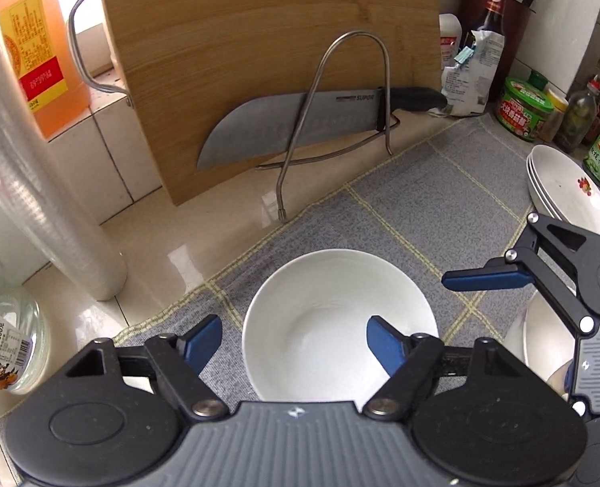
Operator: what's the real distance pixel (356,272) to pixel (277,153)
In cm, please. Number only.
Robot: 11.2
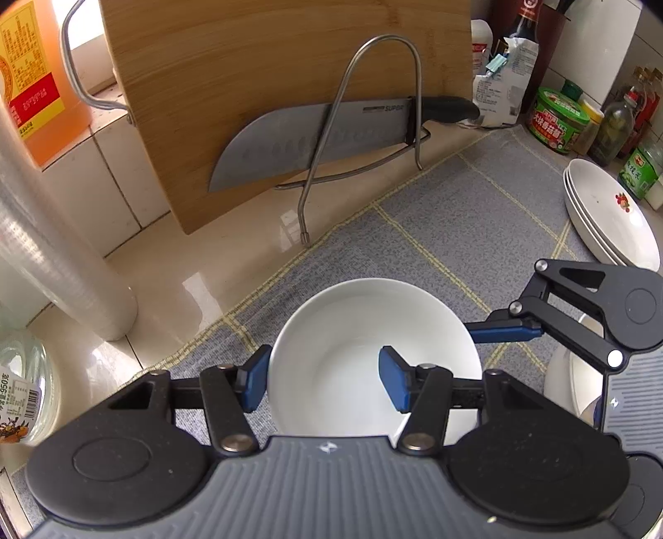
Operator: what's the real distance pixel (366,117) to pixel (127,142)
In cm, please. Number only.
Robot: 17.8
